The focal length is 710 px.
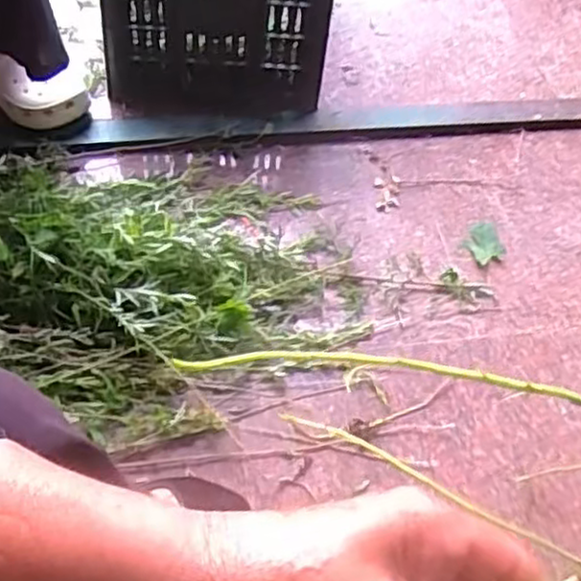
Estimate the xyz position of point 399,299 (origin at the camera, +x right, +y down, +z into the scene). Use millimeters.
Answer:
(143, 9, 967)

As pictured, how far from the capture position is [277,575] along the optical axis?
0.253m

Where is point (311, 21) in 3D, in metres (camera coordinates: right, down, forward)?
(0.029, -0.365, 0.935)

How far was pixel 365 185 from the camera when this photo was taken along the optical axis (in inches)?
41.37

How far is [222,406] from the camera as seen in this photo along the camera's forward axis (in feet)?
2.836

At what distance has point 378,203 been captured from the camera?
103.7 cm

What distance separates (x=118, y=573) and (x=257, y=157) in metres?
0.866

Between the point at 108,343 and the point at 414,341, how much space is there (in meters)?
0.383

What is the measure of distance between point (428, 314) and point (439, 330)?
2.5 cm

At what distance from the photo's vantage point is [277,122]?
42.02 inches

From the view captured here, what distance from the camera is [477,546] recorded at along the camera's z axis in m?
0.277

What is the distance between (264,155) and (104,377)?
0.421 m

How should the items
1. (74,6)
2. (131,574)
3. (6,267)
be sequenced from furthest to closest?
(74,6), (6,267), (131,574)

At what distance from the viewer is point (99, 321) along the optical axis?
82.7 centimetres

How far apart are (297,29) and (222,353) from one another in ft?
1.470

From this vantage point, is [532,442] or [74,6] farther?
[74,6]

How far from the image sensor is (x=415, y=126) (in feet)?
3.645

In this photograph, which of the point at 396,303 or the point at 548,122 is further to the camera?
the point at 548,122

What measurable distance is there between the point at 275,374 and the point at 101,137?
1.387 feet

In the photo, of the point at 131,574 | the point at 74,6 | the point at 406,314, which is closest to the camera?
the point at 131,574

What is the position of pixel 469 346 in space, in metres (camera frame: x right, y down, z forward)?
(0.227, 0.068, 0.943)

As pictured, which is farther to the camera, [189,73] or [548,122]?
[548,122]

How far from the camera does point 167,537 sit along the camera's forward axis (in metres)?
0.260
